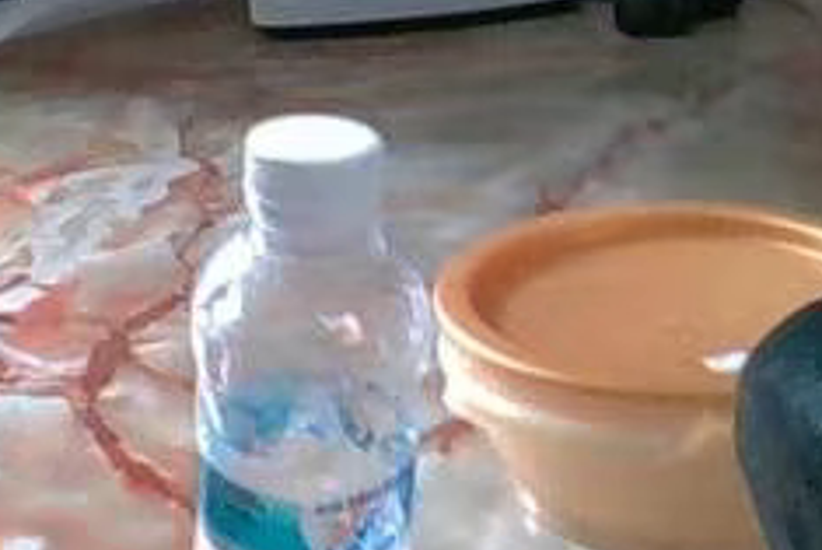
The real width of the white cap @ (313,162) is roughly 0.03 m.
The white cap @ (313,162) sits 0.29 m from the camera.
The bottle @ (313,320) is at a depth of 0.29 m.
